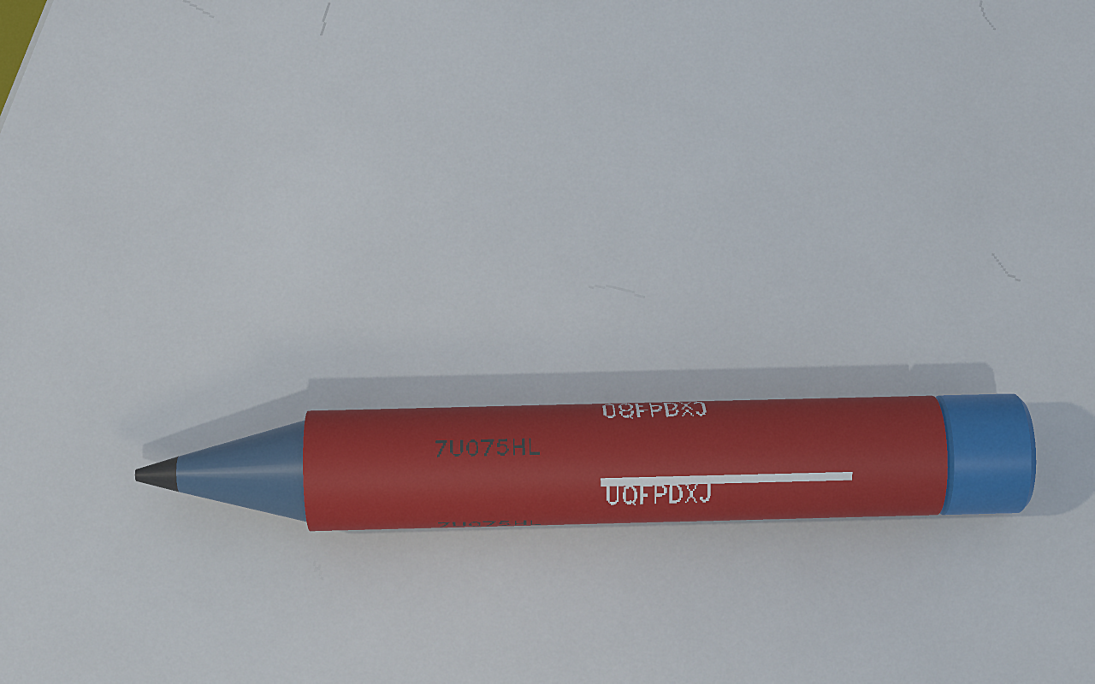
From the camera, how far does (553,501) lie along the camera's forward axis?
29.2cm

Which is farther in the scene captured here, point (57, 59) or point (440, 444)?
point (57, 59)

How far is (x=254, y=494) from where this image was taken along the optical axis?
11.57 inches

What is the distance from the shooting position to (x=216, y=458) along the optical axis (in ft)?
0.968

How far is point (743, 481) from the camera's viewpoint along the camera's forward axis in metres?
0.292

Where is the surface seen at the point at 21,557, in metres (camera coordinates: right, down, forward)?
(-0.081, 0.033, 0.303)

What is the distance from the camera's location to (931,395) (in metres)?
0.315

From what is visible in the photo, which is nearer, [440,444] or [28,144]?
[440,444]

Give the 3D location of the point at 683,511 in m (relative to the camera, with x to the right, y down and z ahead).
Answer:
(0.020, 0.026, 0.295)

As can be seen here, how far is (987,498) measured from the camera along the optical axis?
0.968 feet

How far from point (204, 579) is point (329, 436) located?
0.032 metres

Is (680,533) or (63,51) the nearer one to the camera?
(680,533)

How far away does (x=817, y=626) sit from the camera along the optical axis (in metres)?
0.301

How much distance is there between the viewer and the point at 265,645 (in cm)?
29.8

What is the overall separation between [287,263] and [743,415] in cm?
8.1

